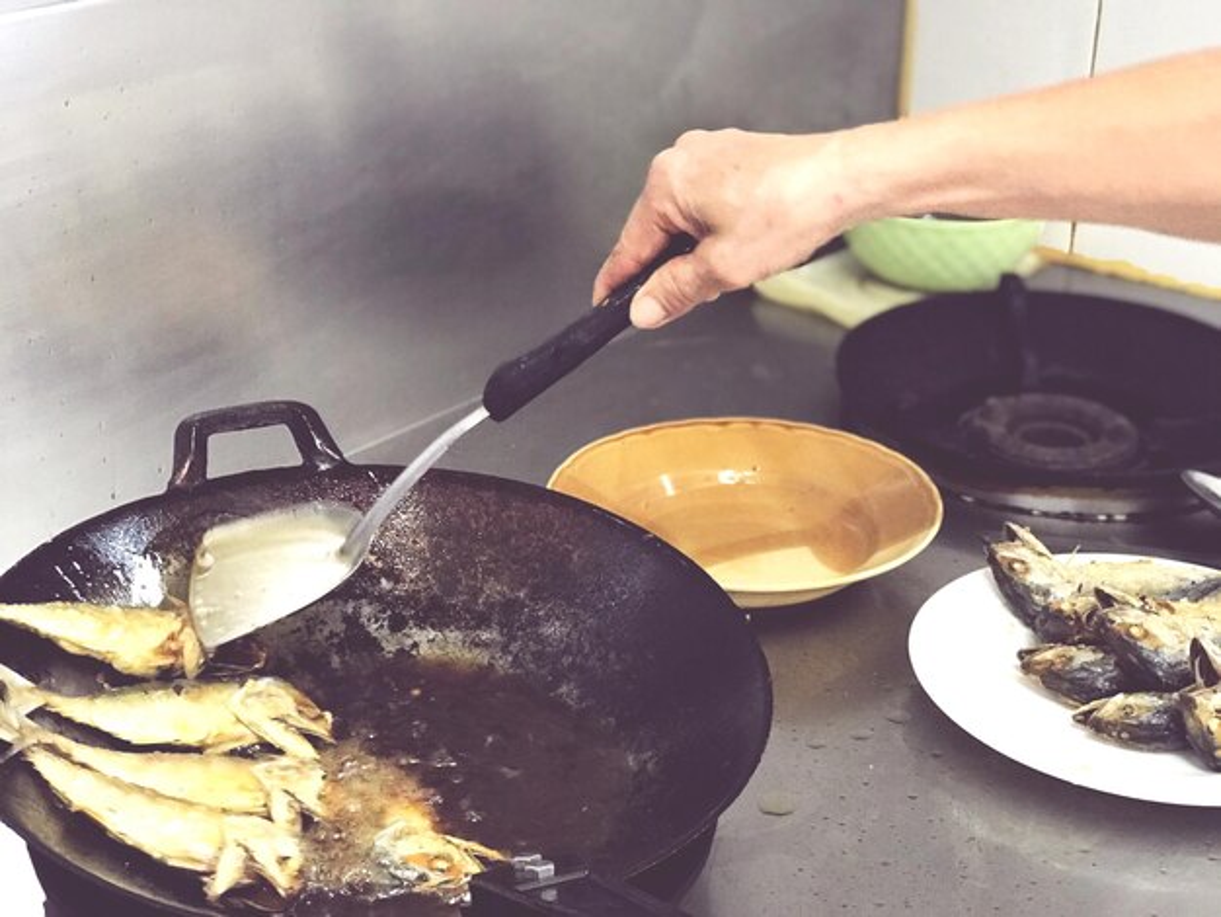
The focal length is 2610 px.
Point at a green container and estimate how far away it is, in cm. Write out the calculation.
Position in the image: (943, 250)
Edges: (851, 250), (1034, 244)
Apparent span = √((1034 − 851)² + (250 − 244)²) = 183 px
Actual span ≈ 12.7 cm
Depth = focal length × actual span ÷ apparent span = 2610 × 12.7 ÷ 183 = 181.1 cm
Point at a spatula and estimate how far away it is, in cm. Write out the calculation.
Position in the image: (340, 533)
Edges: (196, 627), (691, 248)
Apparent span = √((691 − 196)² + (627 − 248)²) = 623 px
Actual span ≈ 32.1 cm
Depth = focal length × actual span ÷ apparent span = 2610 × 32.1 ÷ 623 = 134.5 cm
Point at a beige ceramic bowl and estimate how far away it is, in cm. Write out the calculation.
Position in the image: (763, 500)
Edges: (556, 469), (935, 531)
Apparent span = √((935 − 556)² + (531 − 469)²) = 384 px
Actual span ≈ 22.5 cm
Depth = focal length × actual span ÷ apparent span = 2610 × 22.5 ÷ 384 = 152.9 cm
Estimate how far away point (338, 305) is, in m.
1.573
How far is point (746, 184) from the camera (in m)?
1.311
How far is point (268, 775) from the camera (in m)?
1.244
